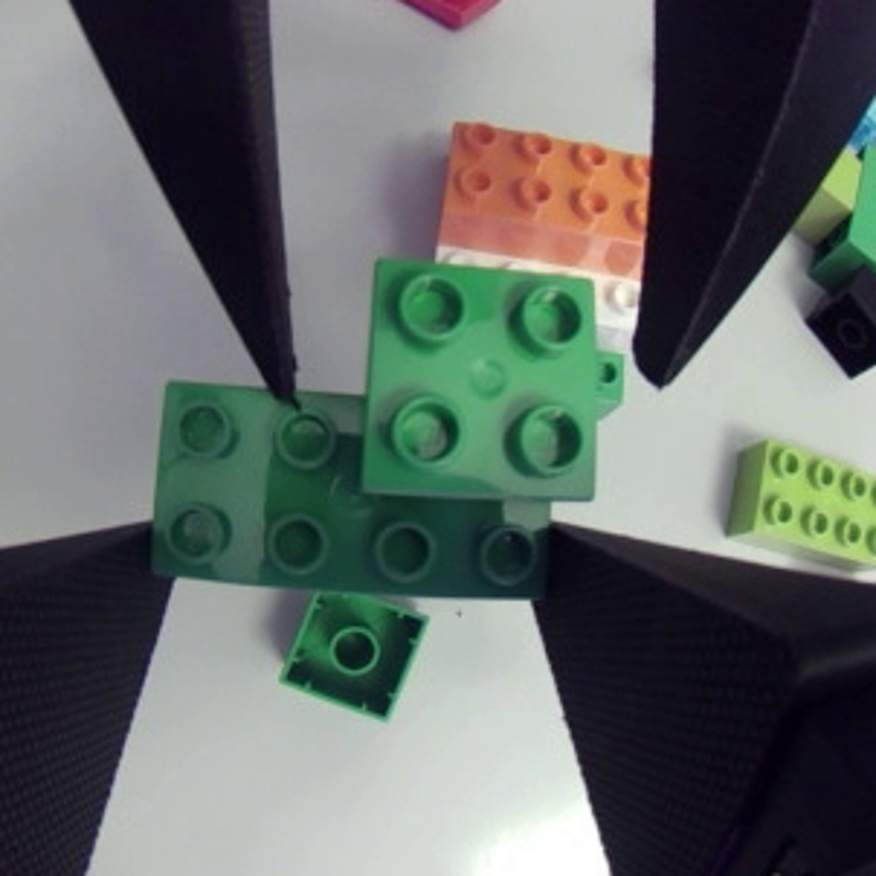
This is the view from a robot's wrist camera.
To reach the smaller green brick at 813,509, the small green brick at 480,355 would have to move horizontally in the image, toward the right.
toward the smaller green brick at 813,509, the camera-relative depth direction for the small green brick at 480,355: farther
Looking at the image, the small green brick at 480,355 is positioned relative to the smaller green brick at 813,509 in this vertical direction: up.
